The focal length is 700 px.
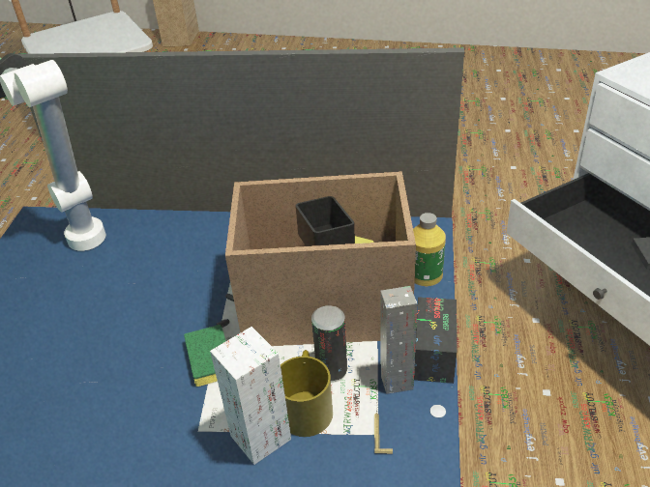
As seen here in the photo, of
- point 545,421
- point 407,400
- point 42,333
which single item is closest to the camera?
point 407,400

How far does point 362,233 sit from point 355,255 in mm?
221

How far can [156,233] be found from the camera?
1.513 m

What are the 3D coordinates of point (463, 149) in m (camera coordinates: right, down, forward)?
(0.549, -0.373, 2.809)

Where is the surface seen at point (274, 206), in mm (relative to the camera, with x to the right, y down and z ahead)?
(-93, -68, 1283)

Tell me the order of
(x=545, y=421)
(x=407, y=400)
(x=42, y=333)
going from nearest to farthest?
1. (x=407, y=400)
2. (x=42, y=333)
3. (x=545, y=421)

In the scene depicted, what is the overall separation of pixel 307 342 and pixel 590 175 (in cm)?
114.6

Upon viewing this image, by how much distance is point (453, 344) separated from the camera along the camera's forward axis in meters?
1.129

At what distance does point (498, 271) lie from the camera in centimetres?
226.8

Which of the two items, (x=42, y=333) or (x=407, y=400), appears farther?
(x=42, y=333)

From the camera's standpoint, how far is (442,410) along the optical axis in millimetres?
1126

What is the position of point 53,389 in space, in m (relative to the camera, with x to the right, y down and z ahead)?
(-0.470, 0.254, 1.198)

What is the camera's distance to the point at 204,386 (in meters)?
1.188

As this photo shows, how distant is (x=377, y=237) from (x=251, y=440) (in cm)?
47.8

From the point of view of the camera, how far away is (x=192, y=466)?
1.071m

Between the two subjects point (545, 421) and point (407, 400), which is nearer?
point (407, 400)

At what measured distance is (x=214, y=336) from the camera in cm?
123.7

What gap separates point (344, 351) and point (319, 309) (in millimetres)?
85

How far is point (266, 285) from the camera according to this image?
1.151 meters

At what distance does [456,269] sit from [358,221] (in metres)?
1.046

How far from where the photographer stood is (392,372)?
1.123 metres

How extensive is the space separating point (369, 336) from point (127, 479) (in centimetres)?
46.3
